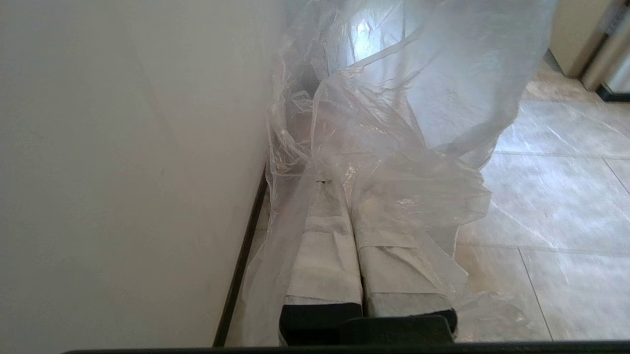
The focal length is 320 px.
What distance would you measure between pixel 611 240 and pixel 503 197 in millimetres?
288

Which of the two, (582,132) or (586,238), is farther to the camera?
(582,132)

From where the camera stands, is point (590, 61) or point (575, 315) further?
point (590, 61)

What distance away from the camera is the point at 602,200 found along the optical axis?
1002 millimetres

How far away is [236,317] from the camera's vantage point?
2.632ft

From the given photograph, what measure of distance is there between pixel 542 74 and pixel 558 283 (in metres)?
1.166

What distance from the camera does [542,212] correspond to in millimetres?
979

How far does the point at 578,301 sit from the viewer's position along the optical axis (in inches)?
31.12

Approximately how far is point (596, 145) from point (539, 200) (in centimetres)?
42.3

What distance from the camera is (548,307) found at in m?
0.782

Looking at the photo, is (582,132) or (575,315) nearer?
(575,315)

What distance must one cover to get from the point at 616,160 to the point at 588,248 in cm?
46.1

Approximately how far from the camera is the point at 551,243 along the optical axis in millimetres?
903

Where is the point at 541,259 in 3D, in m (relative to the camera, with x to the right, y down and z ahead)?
(0.613, 0.210, 0.871)

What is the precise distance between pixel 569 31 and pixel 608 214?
3.474ft

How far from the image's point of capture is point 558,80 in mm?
1493

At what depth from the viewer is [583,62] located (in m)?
1.449

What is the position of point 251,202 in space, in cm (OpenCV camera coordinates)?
(-18.7, 5.6, 92.7)

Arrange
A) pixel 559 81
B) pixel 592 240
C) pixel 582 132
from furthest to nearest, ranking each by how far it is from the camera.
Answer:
pixel 559 81 > pixel 582 132 > pixel 592 240

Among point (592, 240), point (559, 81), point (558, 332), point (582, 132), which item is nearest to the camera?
point (558, 332)

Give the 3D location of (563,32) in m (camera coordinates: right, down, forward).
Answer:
(1.232, -0.755, 1.585)

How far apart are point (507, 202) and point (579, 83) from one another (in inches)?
36.63

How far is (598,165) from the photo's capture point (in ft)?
3.635
